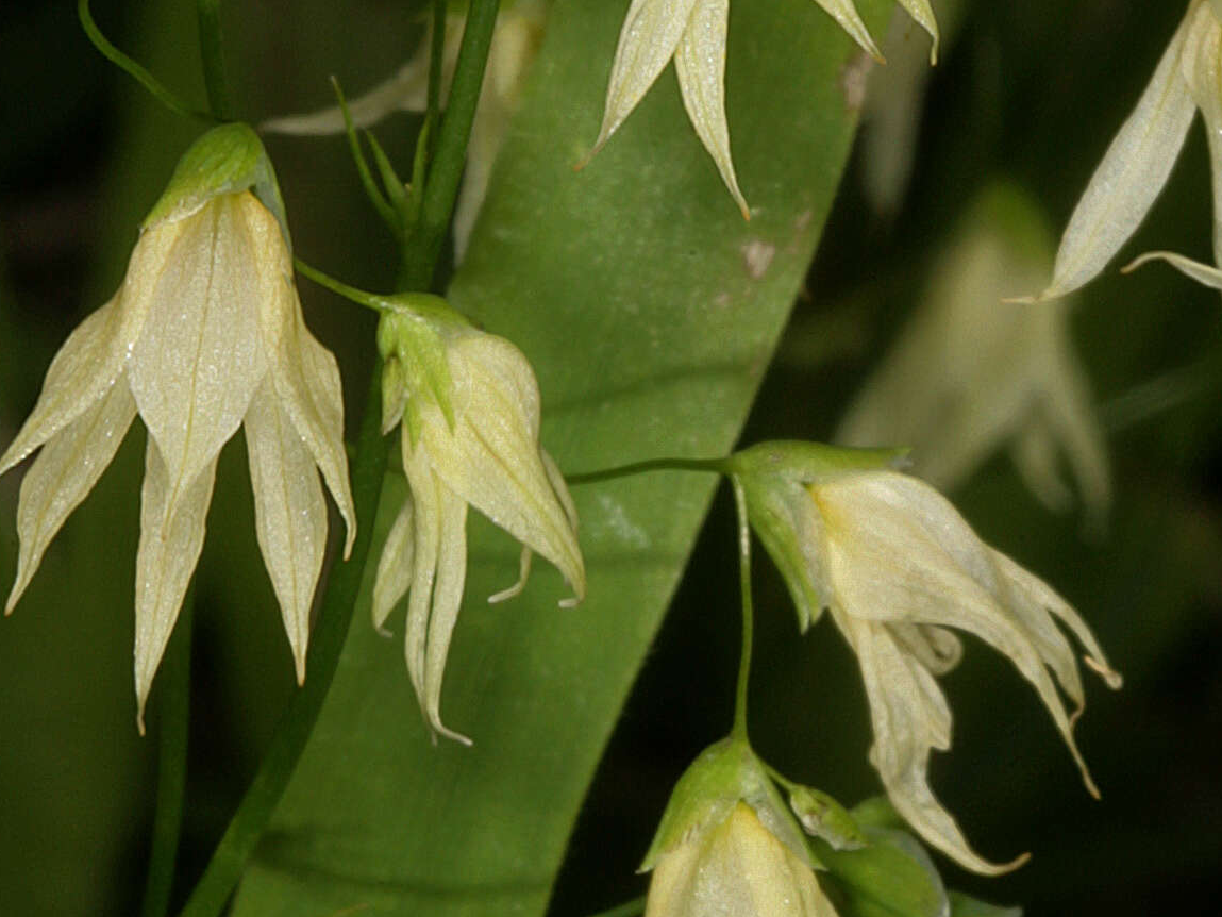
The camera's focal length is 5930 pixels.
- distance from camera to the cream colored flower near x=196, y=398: 149 millimeters.
